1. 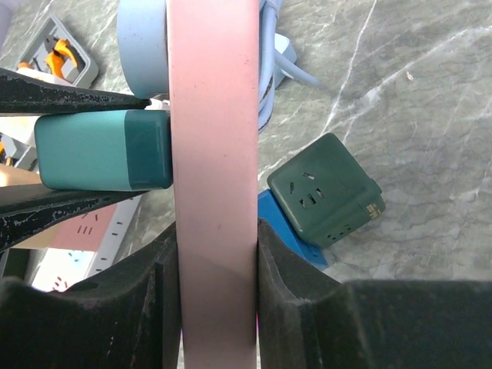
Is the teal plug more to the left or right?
left
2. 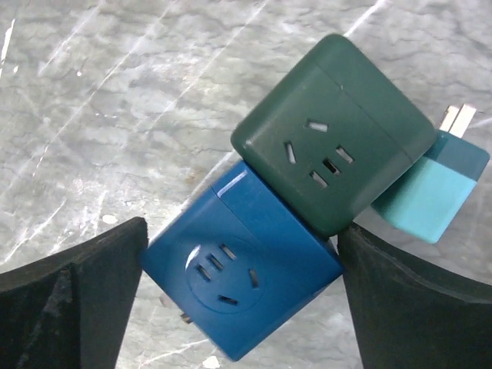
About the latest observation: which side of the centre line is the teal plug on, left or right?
right
